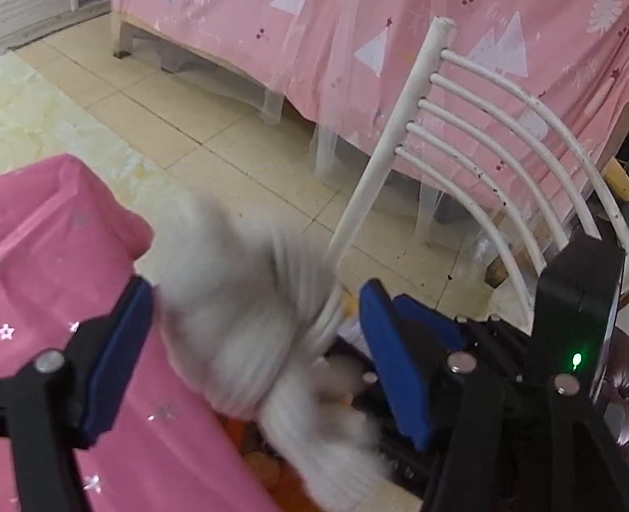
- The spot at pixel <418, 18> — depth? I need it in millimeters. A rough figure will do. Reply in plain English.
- The spot at pixel <418, 18> lies at roughly 964 mm from the camera.
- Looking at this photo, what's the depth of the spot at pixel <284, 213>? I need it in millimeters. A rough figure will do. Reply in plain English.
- In this image, the depth of the spot at pixel <284, 213> is roughly 1279 mm.
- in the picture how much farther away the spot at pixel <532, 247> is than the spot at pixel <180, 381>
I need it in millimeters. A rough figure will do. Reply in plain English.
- Relative to the spot at pixel <180, 381>, the spot at pixel <532, 247> is further back by 193 mm.
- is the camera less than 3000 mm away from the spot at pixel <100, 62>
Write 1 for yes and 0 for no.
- 1
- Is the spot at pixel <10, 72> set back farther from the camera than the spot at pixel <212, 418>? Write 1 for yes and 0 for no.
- 1
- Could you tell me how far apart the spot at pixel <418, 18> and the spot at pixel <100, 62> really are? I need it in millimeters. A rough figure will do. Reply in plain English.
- Measured point to point, the spot at pixel <418, 18> and the spot at pixel <100, 62> are 1461 mm apart.
